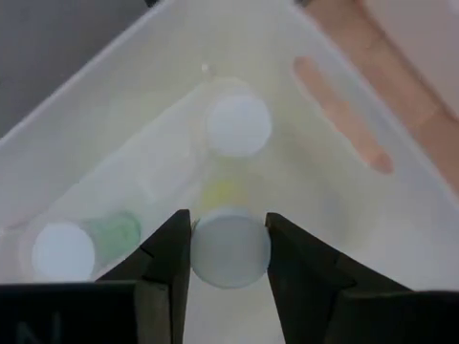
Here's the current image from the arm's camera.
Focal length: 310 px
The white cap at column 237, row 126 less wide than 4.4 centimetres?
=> yep
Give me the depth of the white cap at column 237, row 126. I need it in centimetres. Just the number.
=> 12
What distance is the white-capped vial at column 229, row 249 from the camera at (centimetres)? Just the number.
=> 10
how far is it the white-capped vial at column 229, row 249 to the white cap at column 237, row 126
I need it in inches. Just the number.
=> 2
